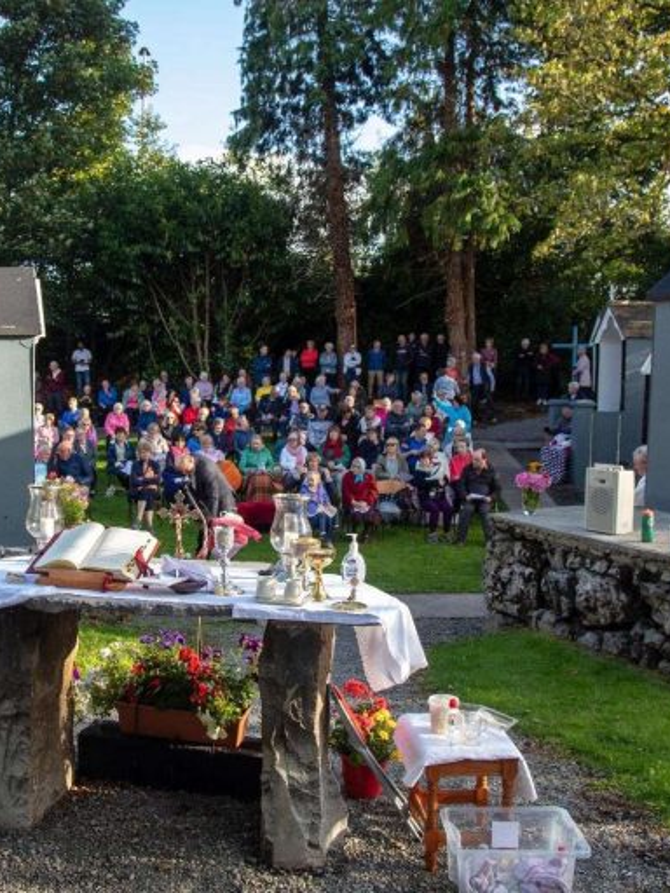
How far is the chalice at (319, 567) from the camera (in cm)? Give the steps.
Edge pixels: (322, 544), (312, 600)
Physical size ≈ 26.2 cm
Apparent size = √((322 − 312)² + (600 − 544)²) = 57 px
Focal length ≈ 1050 px
Depth = focal length × physical size ÷ apparent size = 1050 × 26.2 ÷ 57 = 482.6 cm
